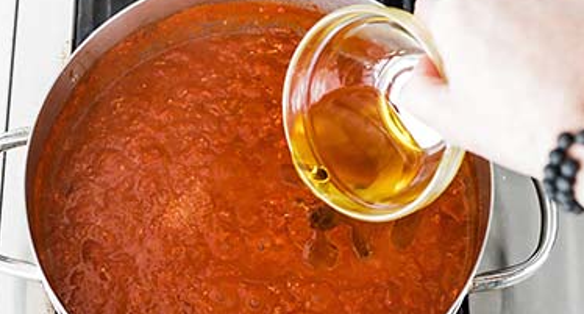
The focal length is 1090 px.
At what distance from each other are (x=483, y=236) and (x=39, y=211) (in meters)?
0.40

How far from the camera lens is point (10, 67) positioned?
1134 mm

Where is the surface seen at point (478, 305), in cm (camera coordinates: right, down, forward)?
(18, 14, 103)

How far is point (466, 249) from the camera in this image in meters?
1.00

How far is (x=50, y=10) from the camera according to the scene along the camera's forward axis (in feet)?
3.80

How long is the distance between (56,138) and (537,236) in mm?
468

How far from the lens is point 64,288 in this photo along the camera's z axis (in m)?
0.97

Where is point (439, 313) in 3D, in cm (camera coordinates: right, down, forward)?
(13, 14, 97)

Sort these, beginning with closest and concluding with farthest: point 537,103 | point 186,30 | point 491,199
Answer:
1. point 537,103
2. point 491,199
3. point 186,30

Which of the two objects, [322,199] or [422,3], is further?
[322,199]

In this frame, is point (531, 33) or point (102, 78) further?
point (102, 78)

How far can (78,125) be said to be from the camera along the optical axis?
1050 millimetres

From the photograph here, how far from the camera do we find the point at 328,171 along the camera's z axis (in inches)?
35.4

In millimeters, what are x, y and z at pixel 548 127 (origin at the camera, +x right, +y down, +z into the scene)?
(148, -17, 635)

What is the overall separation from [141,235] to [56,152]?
12cm

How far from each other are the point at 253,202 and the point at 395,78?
0.71 feet

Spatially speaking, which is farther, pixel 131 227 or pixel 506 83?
pixel 131 227

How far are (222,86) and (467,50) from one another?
17.7 inches

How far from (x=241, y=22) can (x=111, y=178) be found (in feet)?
0.69

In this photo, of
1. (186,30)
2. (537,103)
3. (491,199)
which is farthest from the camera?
(186,30)

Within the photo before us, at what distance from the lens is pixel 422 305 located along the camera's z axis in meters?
0.97

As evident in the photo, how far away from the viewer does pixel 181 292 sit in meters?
0.96

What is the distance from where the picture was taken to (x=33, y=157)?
976mm
